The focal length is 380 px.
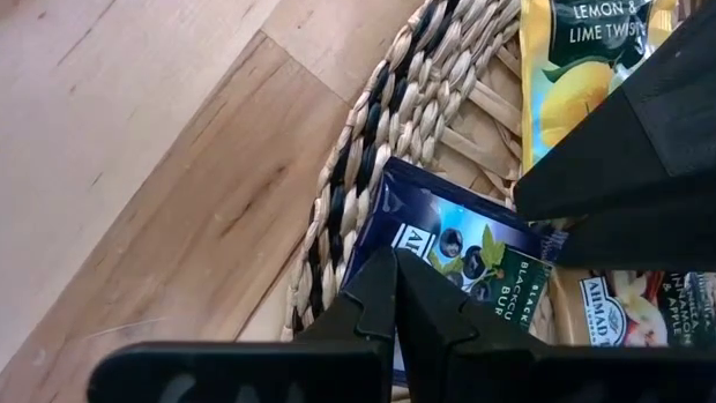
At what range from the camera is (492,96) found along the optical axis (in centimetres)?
10.4

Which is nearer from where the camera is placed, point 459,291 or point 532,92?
point 459,291

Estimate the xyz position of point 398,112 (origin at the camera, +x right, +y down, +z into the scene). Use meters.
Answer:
(0.010, -0.022, 0.093)

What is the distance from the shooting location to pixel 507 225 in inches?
4.00

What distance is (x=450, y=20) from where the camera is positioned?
0.311 feet

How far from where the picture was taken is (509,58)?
0.10 metres

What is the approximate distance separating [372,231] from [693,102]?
0.238 feet

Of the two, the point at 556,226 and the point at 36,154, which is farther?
the point at 556,226

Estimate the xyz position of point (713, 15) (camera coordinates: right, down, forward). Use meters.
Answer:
(0.070, -0.037, 0.072)

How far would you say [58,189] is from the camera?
2.86 inches

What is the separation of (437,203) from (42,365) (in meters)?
0.09

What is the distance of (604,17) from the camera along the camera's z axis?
0.10 meters

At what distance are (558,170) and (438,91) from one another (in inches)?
1.43

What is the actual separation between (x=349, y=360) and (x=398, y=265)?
58mm

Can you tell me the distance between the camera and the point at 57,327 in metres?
0.08

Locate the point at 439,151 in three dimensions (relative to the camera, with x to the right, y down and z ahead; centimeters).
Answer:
(2.2, -1.4, 10.3)

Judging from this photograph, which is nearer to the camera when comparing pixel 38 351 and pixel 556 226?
pixel 38 351

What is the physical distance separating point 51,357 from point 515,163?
12.2 cm

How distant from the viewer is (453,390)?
5.9 cm

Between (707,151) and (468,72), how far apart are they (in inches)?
2.16

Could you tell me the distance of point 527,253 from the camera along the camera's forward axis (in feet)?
0.34
